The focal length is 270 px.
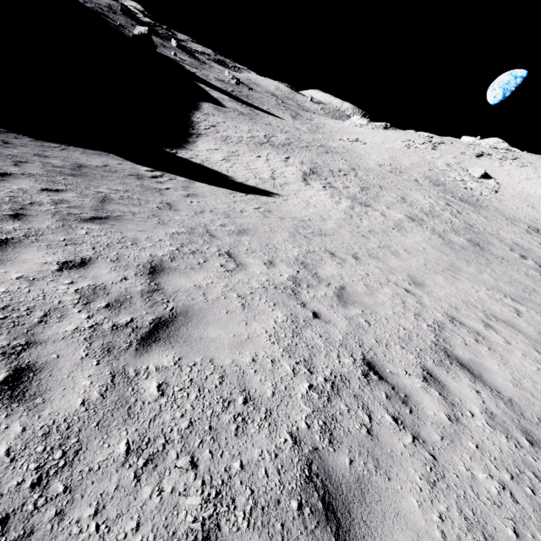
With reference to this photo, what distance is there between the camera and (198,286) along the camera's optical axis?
478 cm

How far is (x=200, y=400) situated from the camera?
2.64 meters

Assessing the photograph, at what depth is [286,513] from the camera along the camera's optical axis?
2000 millimetres

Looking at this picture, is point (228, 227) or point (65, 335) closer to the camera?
point (65, 335)

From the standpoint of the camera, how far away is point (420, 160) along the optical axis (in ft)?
142

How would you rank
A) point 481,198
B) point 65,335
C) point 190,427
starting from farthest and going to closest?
point 481,198 → point 65,335 → point 190,427

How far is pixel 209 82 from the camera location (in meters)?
59.2

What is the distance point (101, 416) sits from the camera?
7.23ft

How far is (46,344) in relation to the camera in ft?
8.70

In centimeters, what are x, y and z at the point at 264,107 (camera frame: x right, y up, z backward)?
(-140, 3581, -5953)

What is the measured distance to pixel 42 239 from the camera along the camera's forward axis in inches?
179

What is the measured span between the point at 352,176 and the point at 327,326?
83.8ft

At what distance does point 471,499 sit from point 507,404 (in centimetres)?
240

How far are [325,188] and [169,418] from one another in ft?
70.7

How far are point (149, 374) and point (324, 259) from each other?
675 cm

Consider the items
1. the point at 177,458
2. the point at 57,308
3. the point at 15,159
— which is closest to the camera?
the point at 177,458

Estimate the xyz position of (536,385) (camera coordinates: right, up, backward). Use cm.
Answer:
(486, -211, -495)

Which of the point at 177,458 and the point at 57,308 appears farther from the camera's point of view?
the point at 57,308

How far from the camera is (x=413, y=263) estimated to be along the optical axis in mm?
10930

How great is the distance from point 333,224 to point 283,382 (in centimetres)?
1169

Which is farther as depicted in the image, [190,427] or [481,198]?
[481,198]

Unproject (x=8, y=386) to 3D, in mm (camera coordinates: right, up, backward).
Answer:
(-2100, -930, -2164)

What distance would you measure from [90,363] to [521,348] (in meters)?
8.46
